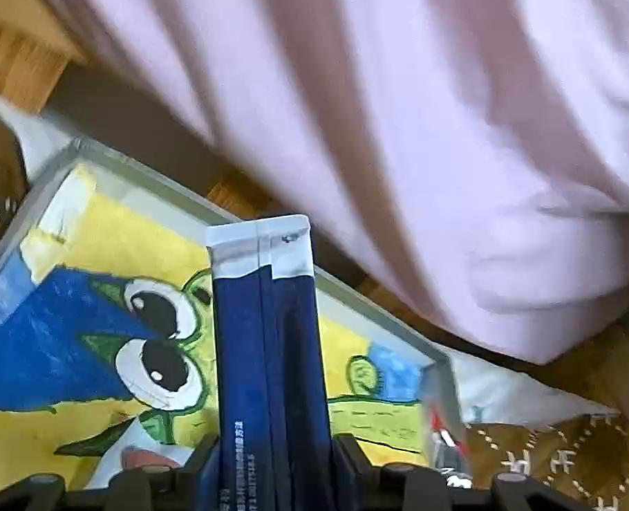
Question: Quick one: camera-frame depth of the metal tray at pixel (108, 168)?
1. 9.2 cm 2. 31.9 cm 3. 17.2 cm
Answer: 2

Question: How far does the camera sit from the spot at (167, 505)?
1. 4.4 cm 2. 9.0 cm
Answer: 2

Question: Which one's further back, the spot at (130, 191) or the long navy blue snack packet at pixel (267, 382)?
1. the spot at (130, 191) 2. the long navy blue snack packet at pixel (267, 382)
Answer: 1

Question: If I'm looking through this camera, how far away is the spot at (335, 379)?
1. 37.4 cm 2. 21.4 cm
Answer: 1

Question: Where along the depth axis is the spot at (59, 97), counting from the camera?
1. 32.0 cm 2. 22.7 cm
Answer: 1

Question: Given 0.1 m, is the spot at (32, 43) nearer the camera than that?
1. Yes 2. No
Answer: 2

